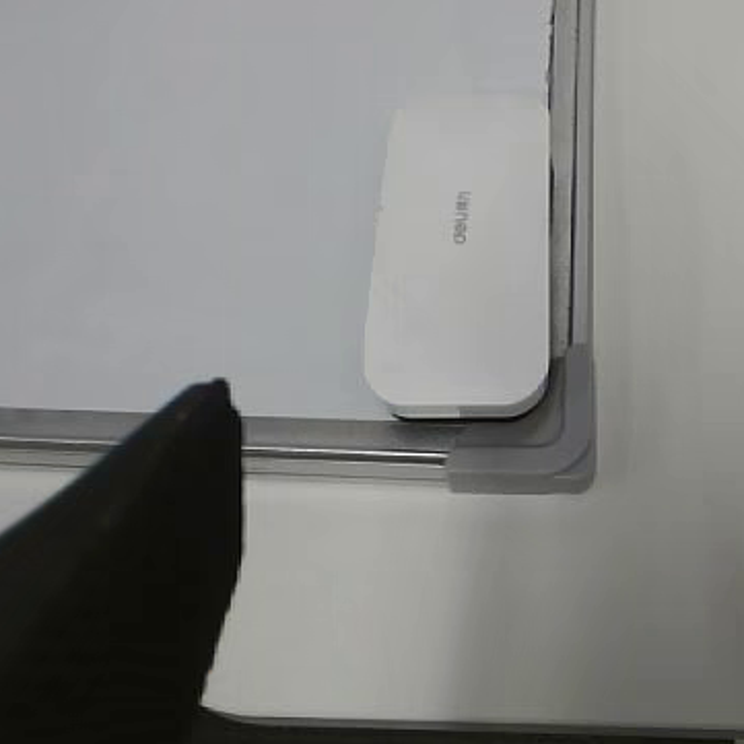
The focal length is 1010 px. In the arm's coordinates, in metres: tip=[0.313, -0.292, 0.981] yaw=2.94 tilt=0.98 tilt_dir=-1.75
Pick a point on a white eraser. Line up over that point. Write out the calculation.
White eraser: at (456, 341)
Where the gripper would land: (513, 702)
Error right in the picture ≈ -0.016 m
Error up in the picture ≈ 0.103 m
Picture right, in the arm's axes = (cos(yaw), sin(yaw)) = (cos(2.94), sin(2.94)) = (-0.980, 0.200)
Picture up, in the arm's axes = (-sin(yaw), cos(yaw)) = (-0.200, -0.980)
Move = error right × picture right + error up × picture up = -0.016 × (-0.980, 0.200) + 0.103 × (-0.200, -0.980) = (-0.005, -0.104) m
Target = tip + move = (0.313, -0.292) + (-0.005, -0.104) = (0.308, -0.396) m
Distance to move = √((-0.005)² + (-0.104)²) = 0.104 m
Lined up already (within 0.02 m)? 0.104 ≥ 0.02, so no
